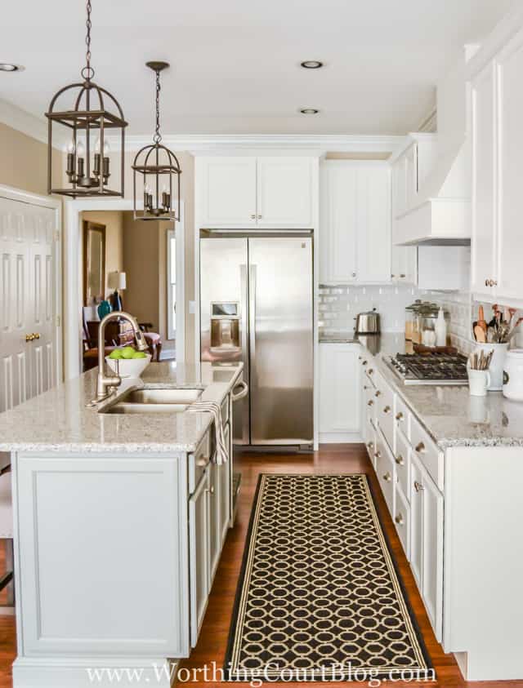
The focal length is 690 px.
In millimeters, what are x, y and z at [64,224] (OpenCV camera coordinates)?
(-1701, -1032, 5980)

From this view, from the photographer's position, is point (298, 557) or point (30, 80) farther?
point (30, 80)

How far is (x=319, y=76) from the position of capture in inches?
162

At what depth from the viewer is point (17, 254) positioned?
507 centimetres

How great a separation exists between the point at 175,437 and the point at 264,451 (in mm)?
3407

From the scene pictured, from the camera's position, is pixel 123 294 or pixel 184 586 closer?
pixel 184 586

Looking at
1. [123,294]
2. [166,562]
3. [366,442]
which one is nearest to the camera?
[166,562]

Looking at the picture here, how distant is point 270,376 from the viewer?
5594mm

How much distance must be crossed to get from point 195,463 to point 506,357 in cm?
159

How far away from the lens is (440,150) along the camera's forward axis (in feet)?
13.4

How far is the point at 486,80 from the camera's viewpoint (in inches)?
118

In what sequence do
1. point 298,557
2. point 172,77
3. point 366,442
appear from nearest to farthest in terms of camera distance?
point 298,557 < point 172,77 < point 366,442

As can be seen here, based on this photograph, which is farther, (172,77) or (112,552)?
(172,77)

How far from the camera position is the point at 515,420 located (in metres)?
2.62

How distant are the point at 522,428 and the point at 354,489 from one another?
87.5 inches

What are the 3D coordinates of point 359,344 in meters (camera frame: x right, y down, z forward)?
(0.80, 0.01, 5.64)

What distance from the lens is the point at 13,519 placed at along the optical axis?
234cm

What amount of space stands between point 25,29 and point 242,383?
216cm

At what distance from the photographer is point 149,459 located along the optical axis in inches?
90.4

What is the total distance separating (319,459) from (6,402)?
238 cm

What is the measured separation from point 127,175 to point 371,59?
283cm

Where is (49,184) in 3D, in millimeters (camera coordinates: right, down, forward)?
(-752, -565, 2451)

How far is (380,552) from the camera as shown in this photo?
11.6ft
